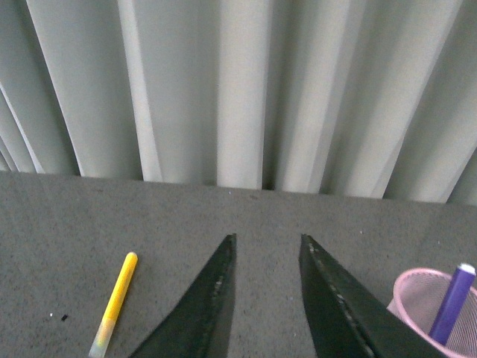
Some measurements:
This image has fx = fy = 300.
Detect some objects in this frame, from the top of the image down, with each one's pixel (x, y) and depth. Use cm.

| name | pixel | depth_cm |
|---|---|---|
| purple marker | [463, 276] | 26.7 |
| pink mesh cup | [419, 293] | 30.3 |
| yellow marker | [103, 334] | 31.3 |

